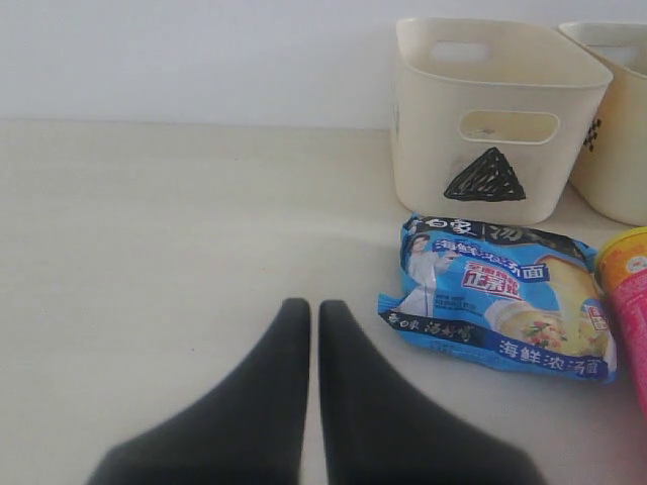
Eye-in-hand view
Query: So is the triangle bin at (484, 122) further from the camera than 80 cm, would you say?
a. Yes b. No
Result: b. No
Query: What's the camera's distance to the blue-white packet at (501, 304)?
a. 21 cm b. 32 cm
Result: b. 32 cm
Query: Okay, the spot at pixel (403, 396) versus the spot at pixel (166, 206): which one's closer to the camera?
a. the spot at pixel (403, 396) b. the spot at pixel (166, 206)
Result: a. the spot at pixel (403, 396)
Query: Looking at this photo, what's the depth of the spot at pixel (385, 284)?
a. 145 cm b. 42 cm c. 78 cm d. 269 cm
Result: b. 42 cm
